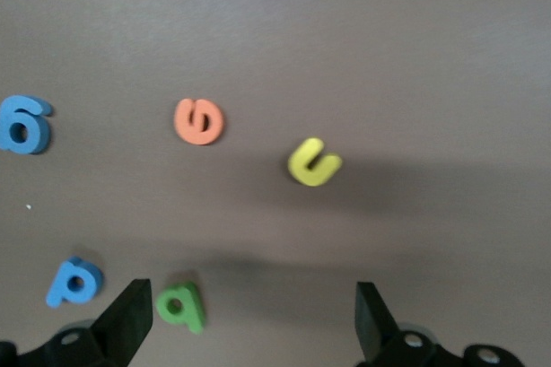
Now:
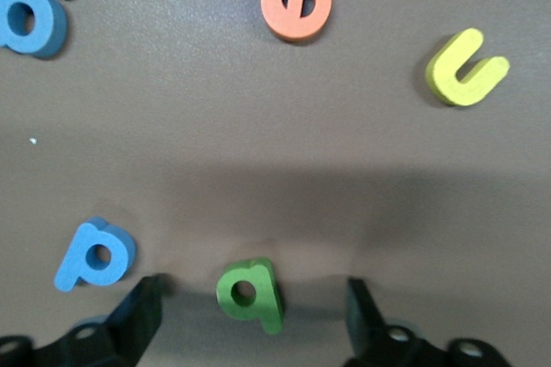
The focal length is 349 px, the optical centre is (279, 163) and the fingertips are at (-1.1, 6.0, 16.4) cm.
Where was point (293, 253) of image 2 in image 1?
[209, 278]
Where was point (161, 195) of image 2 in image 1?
[117, 242]
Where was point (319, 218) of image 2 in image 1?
[224, 254]
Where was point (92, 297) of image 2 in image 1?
[73, 311]
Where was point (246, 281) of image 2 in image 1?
[176, 298]
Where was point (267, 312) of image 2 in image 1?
[191, 319]
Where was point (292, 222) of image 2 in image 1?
[206, 259]
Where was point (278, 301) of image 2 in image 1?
[199, 310]
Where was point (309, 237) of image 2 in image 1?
[219, 268]
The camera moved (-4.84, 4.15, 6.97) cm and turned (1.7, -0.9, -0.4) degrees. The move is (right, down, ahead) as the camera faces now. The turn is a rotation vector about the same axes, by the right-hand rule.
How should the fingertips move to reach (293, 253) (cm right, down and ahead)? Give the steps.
Same point in image 1: (209, 278)
Lens distortion: small
With the camera's turn undone = (209, 278) rotated by (-1.7, 0.9, 0.4) degrees = (213, 289)
Shift in x = 213 - 293 = -80 px
Pixels from centre = 213 - 279 = -66 px
Depth = (focal length × move right - pixels from centre × move ahead) / shift = (349 × (-4.84) - (-66) × 6.97) / (-80) = (-1689.16 - (-460.02)) / (-80) = -1229.14 / (-80) = 15.4 cm
Right of the camera = (x - centre x) × depth / focal length = (293 - 279) × 15.4 / 349 = 0.6 cm
Down from the camera = (y - centre y) × depth / focal length = (253 - 163) × 15.4 / 349 = 4.0 cm
From the fingertips = (right, down, depth) - fingertips = (0.6, 4.0, 15.4) - (-1.1, 6.0, 16.4) = (1.7, -2.0, -1.0) cm
Would closing now pinch that exact spot? no
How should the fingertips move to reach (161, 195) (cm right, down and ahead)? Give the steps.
Same point in image 1: (117, 242)
Lens distortion: small
With the camera's turn undone = (117, 242) rotated by (-1.7, 0.9, 0.4) degrees = (122, 251)
Shift in y = 251 - 195 = 56 px
Pixels from centre = 251 - 163 = 88 px
Depth = (focal length × move down - pixels from centre × move ahead) / shift = (349 × 4.15 - 88 × 6.97) / 56 = (1448.35 - 613.36) / 56 = 834.99 / 56 = 14.9 cm
Right of the camera = (x - centre x) × depth / focal length = (161 - 279) × 14.9 / 349 = -5.0 cm
Down from the camera = (y - centre y) × depth / focal length = (195 - 163) × 14.9 / 349 = 1.4 cm
From the fingertips = (right, down, depth) - fingertips = (-5.0, 1.4, 14.9) - (-1.1, 6.0, 16.4) = (-3.9, -4.6, -1.5) cm
Would closing now pinch that exact spot? no
